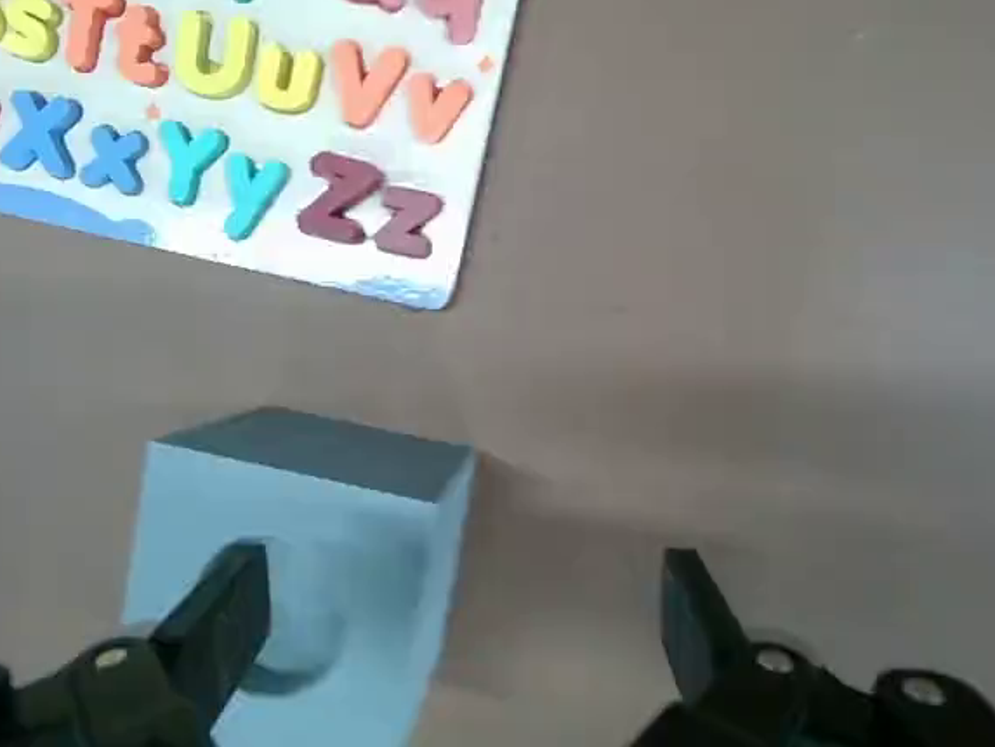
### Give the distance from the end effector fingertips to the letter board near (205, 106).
21.5 cm

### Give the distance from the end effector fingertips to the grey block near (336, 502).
5.8 cm

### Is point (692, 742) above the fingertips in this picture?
no

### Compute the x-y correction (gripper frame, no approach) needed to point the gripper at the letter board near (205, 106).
left 11.4 cm; up 12.9 cm

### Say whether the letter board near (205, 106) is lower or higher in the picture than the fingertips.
higher

